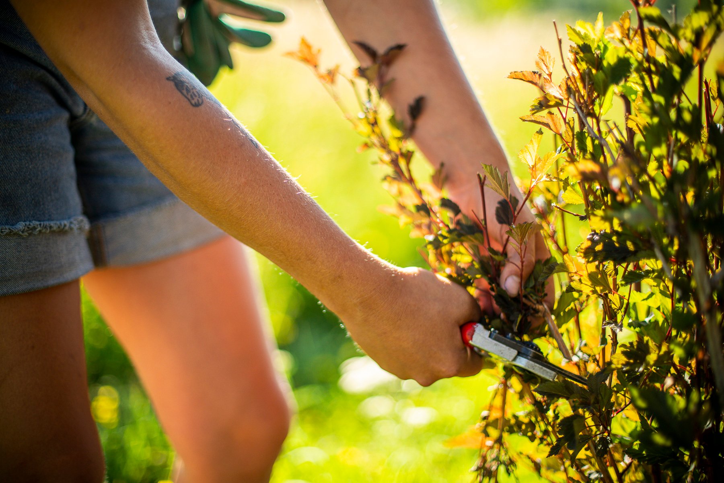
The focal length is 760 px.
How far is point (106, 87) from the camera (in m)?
0.478
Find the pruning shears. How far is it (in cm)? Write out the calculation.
Location: (514, 353)
Edge pixels: (460, 328), (586, 384)
Size in pixels = √((586 - 460)² + (384 - 328)²) = 138 px
True size ≈ 9.5 cm
Distance = focal length × true size / size in pixels = 760 × 9.5 / 138 = 52.3 cm
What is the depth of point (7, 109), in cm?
54.6
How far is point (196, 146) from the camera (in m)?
0.486
